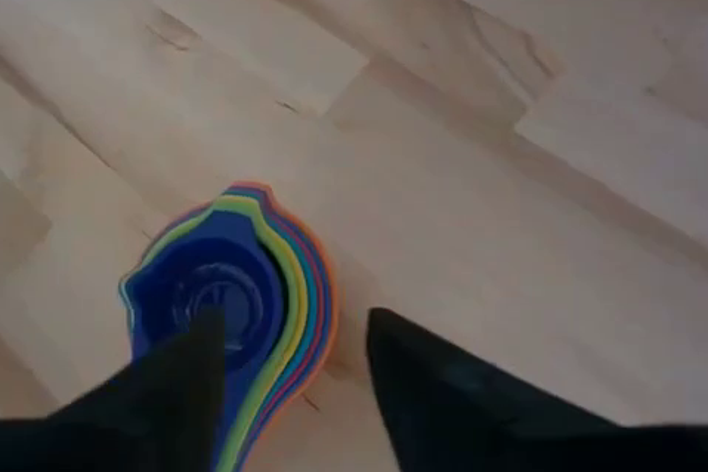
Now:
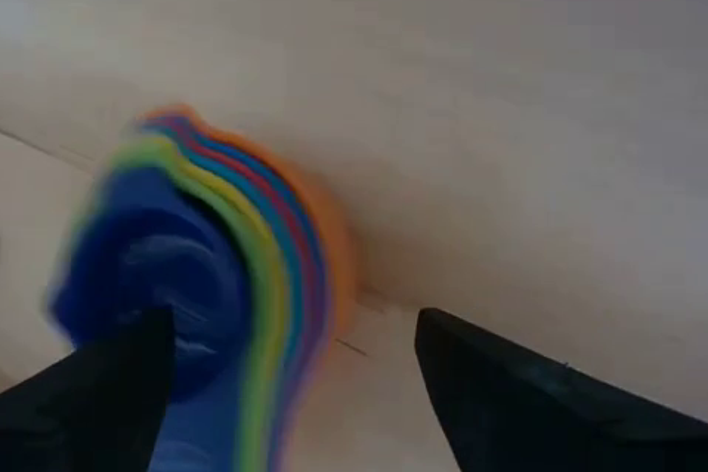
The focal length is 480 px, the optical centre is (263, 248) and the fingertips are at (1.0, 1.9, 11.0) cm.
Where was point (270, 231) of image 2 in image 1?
[306, 287]
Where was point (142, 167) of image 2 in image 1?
[236, 214]
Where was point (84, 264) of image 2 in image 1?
[166, 265]
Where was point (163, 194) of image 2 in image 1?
[247, 237]
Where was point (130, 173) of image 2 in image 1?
[226, 215]
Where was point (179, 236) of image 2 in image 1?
[242, 269]
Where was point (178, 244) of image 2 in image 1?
[238, 274]
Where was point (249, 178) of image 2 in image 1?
[302, 248]
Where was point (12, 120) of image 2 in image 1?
[101, 141]
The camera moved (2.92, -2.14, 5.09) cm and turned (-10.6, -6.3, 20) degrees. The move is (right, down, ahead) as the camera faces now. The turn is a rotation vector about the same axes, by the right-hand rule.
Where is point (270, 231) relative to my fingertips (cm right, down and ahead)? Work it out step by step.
Match in image 1: (306, 287)
Lens distortion: small
Without the rotation = (306, 287) rotated by (10.6, 6.3, -20) degrees = (355, 173)
Parallax in x = 355 - 270 = 85 px
Pixels from centre = 355 - 263 = 92 px
Depth = (focal length × move right - pixels from centre × move ahead) / parallax = (480 × 2.92 - 92 × 5.09) / 85 = (1401.6 - 468.28) / 85 = 933.32 / 85 = 11.0 cm
Right of the camera = (x - centre x) × depth / focal length = (270 - 263) × 11.0 / 480 = 0.2 cm
Down from the camera = (y - centre y) × depth / focal length = (231 - 248) × 11.0 / 480 = -0.4 cm
Offset = (right, down, depth) - fingertips = (0.2, -0.4, 11.0) - (1.0, 1.9, 11.0) = (-0.8, -2.3, 0.0) cm
Would the fingertips close on that exact spot? no
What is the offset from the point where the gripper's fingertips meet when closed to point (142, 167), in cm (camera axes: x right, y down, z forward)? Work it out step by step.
Match in image 1: (236, 214)
Lens distortion: small
Without the rotation = (236, 214) rotated by (10.6, 6.3, -20) degrees = (262, 127)
Parallax in x = 262 - 142 = 120 px
Pixels from centre = 262 - 263 = -1 px
Depth = (focal length × move right - pixels from centre × move ahead) / parallax = (480 × 2.92 - (-1) × 5.09) / 120 = (1401.6 - (-5.09)) / 120 = 1406.69 / 120 = 11.7 cm
Right of the camera = (x - centre x) × depth / focal length = (142 - 263) × 11.7 / 480 = -2.9 cm
Down from the camera = (y - centre y) × depth / focal length = (167 - 248) × 11.7 / 480 = -2.0 cm
Offset = (right, down, depth) - fingertips = (-2.9, -2.0, 11.7) - (1.0, 1.9, 11.0) = (-3.9, -3.9, 0.7) cm
Would the fingertips close on that exact spot? no
